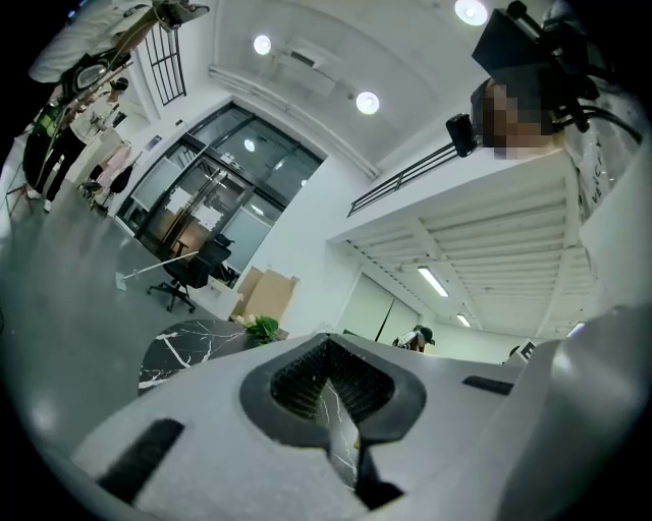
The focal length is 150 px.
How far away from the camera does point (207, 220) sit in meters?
2.78

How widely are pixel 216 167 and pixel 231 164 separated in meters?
0.38

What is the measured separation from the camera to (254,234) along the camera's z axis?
3.22 metres

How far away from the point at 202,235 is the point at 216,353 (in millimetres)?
3475

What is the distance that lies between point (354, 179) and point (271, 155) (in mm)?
2395

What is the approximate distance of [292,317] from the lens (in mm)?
3114

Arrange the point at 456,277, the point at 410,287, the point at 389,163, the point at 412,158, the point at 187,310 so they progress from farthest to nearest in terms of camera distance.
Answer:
the point at 410,287 → the point at 389,163 → the point at 412,158 → the point at 456,277 → the point at 187,310

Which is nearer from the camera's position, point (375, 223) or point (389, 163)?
point (375, 223)

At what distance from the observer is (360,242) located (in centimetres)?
360.0

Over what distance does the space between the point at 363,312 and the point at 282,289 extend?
2.36 metres

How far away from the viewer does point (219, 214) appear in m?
2.91

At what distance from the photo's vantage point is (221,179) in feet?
9.54

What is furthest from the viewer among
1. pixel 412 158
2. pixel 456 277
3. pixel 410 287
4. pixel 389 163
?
pixel 410 287

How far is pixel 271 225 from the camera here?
343.6 cm

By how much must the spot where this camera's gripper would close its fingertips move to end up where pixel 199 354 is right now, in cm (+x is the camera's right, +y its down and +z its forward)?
(-30.8, 17.0, 15.3)

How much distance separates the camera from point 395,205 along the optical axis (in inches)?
74.35

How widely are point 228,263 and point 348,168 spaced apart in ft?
13.23

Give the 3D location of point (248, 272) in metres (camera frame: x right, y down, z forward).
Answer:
(-1.537, 0.243, 2.786)

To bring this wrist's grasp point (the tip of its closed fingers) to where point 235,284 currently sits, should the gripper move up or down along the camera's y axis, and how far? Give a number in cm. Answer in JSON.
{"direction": "down", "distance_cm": 41.9}

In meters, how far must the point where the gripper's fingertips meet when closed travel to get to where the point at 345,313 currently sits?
3.98

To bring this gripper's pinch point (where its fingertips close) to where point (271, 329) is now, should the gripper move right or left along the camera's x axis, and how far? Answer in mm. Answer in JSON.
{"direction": "left", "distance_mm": 252}

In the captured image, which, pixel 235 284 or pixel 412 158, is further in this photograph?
pixel 412 158

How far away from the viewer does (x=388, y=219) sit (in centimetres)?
203.8

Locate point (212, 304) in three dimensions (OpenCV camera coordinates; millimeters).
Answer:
(-1912, 753, 2161)

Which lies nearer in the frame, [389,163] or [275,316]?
[275,316]

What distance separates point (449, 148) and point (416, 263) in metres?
2.20

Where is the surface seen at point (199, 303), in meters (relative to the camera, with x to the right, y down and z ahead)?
(-2.102, 0.725, 2.046)
